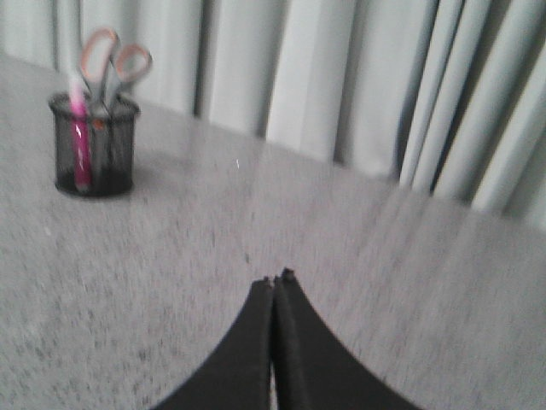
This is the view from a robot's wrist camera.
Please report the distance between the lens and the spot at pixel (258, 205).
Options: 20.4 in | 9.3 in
20.4 in
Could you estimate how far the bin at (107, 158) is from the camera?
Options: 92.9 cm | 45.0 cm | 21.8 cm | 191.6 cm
45.0 cm
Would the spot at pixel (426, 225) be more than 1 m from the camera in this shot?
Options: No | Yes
No
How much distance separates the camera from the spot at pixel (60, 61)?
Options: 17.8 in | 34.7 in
34.7 in
